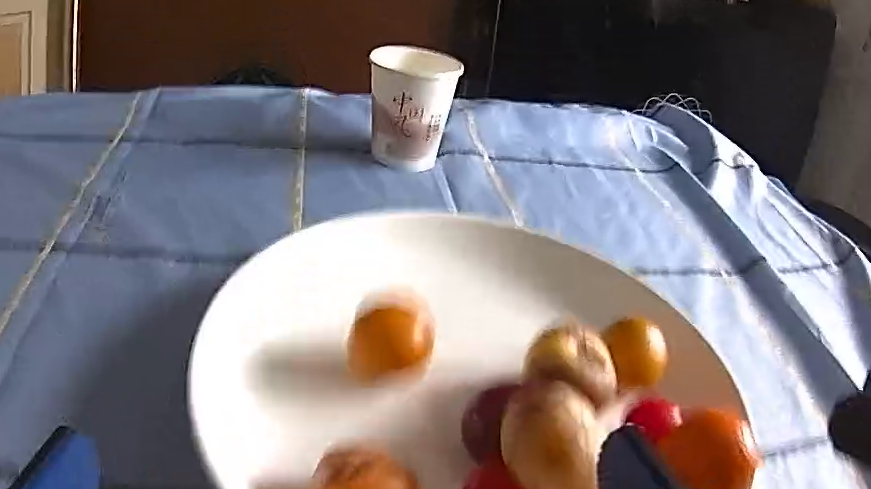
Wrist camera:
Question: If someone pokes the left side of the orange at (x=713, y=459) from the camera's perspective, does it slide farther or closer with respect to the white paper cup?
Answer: farther

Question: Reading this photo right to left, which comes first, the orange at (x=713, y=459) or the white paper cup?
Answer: the orange

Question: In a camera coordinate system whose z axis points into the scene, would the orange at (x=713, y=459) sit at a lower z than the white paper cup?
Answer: yes

